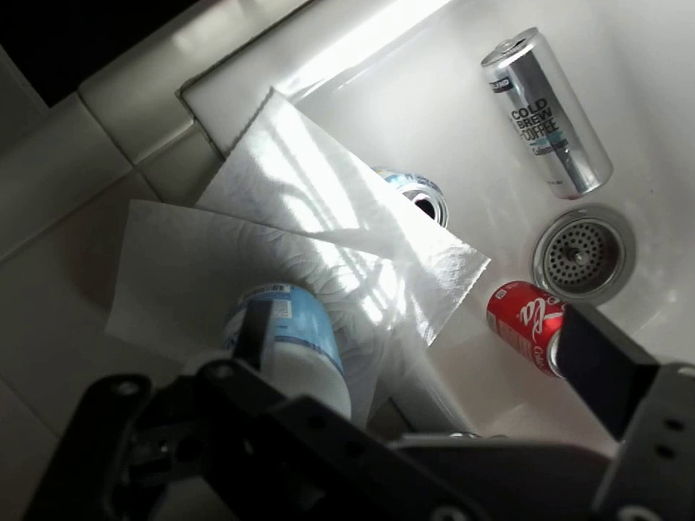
Operator: How long do you think the silver can is, in metres?
Robot: I'd say 0.165 meters.
